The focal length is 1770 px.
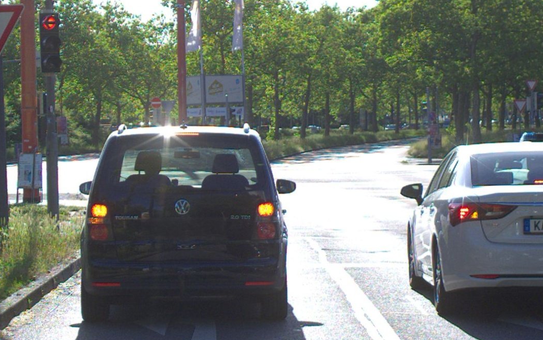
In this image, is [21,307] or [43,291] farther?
[43,291]

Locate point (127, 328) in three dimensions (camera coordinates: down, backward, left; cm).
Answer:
(128, -1428, 117)

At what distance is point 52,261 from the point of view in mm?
19114

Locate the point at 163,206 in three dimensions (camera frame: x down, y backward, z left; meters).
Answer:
(0.29, -14.13, 0.87)

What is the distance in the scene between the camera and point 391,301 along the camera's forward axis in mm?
16481

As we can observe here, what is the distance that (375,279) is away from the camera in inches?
751

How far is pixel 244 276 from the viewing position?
46.3 feet

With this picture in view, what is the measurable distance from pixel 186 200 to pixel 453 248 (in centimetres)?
257

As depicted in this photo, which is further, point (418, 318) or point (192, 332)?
point (418, 318)

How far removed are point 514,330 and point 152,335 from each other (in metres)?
2.89

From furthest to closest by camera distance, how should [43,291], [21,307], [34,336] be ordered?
[43,291], [21,307], [34,336]

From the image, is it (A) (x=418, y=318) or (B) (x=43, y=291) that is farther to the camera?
(B) (x=43, y=291)

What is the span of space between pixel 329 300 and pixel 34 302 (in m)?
3.06

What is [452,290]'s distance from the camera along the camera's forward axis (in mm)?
15223

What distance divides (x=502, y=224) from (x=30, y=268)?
5.88 metres

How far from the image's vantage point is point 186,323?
47.6ft

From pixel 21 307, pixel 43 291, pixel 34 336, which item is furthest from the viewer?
pixel 43 291

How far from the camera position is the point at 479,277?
1442cm

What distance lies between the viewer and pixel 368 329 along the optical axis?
14213 mm

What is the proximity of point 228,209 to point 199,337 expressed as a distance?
114cm

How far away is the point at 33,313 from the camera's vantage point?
1491cm

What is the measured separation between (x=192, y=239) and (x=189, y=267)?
10.9 inches

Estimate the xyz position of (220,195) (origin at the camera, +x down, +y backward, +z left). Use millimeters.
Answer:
(203, -14237, 408)
